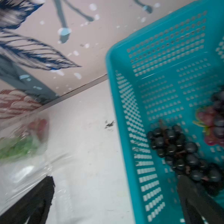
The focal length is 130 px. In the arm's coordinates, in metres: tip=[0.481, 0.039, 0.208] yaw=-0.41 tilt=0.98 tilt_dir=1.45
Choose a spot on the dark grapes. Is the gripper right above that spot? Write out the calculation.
Dark grapes: pixel (179, 153)
Spot straight below the gripper: (144, 180)
Error right in the picture ≈ 0.056 m
Error up in the picture ≈ 0.041 m
Picture right, in the arm's axes = (cos(yaw), sin(yaw)) = (cos(-0.41), sin(-0.41)) = (0.917, -0.399)
Picture up, in the arm's axes = (-sin(yaw), cos(yaw)) = (0.399, 0.917)
Move = error right × picture right + error up × picture up = 0.056 × (0.917, -0.399) + 0.041 × (0.399, 0.917) = (0.068, 0.015) m
Goal = tip + move = (0.481, 0.039) + (0.068, 0.015) = (0.549, 0.054) m
Length of the move = √(0.068² + 0.015²) = 0.070 m
Lined up (within 0.02 m)? 0.070 ≥ 0.02, so no
